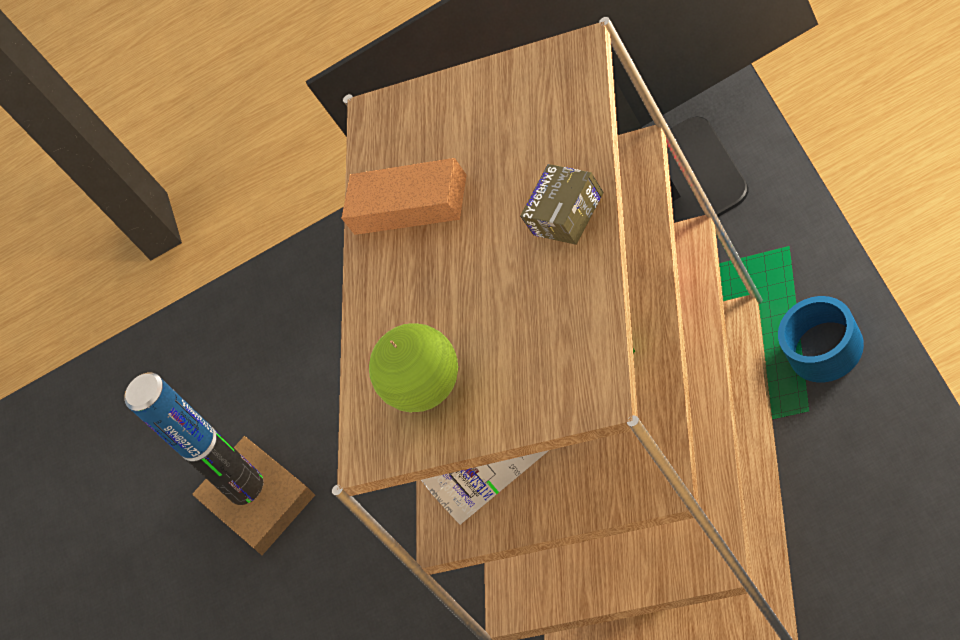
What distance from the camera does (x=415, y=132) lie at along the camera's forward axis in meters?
2.090

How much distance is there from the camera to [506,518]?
200.8 cm

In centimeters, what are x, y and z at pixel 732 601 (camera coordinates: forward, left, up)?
(226.4, -28.7, -32.0)

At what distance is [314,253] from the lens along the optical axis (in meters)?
2.838

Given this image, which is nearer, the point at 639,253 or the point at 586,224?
the point at 586,224

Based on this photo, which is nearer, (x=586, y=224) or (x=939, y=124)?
(x=586, y=224)

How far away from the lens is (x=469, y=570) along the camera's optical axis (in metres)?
2.449

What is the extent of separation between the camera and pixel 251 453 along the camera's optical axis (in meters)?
2.656

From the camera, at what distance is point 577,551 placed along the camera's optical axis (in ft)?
7.112

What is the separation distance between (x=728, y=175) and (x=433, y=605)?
0.678 m

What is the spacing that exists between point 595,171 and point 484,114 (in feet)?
0.536

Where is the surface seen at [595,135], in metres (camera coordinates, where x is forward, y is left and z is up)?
(1.987, -0.115, 0.184)

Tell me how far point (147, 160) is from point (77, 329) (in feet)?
1.310

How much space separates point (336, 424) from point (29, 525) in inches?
18.90

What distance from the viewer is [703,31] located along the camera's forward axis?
2.447 metres

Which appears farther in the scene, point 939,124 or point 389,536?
point 939,124

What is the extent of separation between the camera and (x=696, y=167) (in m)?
2.627
